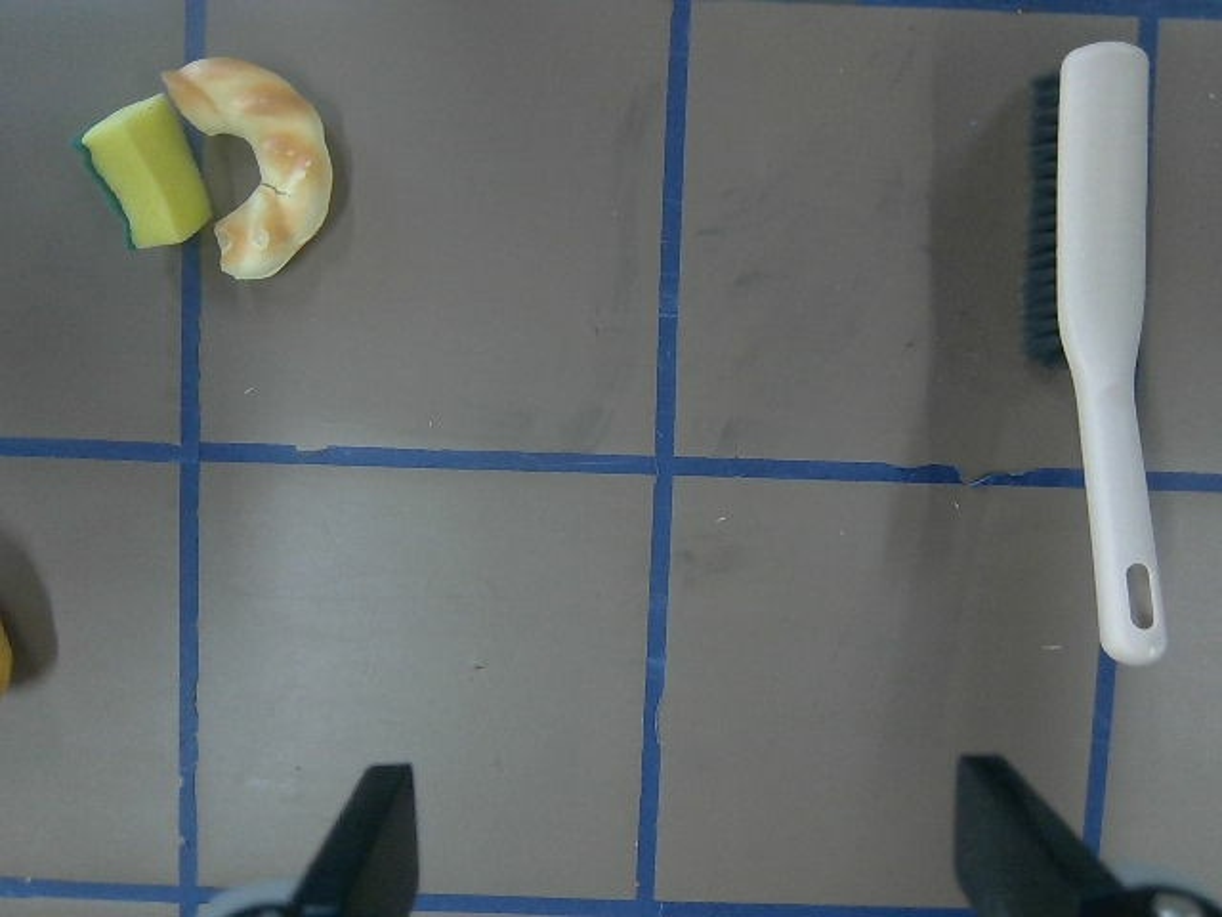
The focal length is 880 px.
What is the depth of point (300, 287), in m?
0.453
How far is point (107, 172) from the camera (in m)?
0.407
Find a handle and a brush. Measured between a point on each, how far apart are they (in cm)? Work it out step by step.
Handle: pixel (1127, 577), depth: about 38.2 cm
Brush: pixel (1089, 113), depth: about 39.3 cm
Gap in the image plane: about 20.6 cm
Depth gap = 39.3 - 38.2 = 1.1 cm
Total distance = sqrt(gap in the image plane^2 + depth gap^2) = sqrt(20.6^2 + 1.1^2) = 20.6 cm
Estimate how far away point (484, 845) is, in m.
0.473
